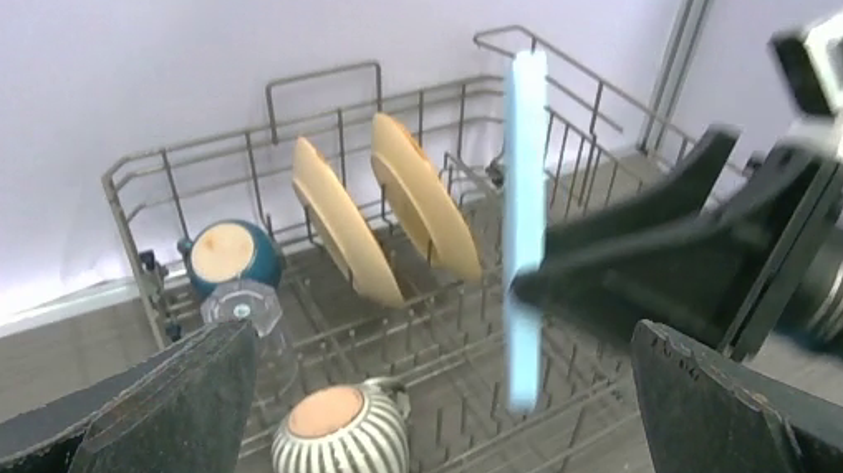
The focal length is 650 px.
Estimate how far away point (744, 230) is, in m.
0.24
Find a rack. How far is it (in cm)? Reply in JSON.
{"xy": [451, 348], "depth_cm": 69.3}
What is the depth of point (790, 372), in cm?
70.9
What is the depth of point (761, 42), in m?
0.83
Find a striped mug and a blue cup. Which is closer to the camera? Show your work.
Striped mug: at (342, 445), depth ≈ 45.4 cm
Blue cup: at (231, 248), depth ≈ 61.4 cm
Compare the depths: 45.4 < 61.4
Answer: striped mug
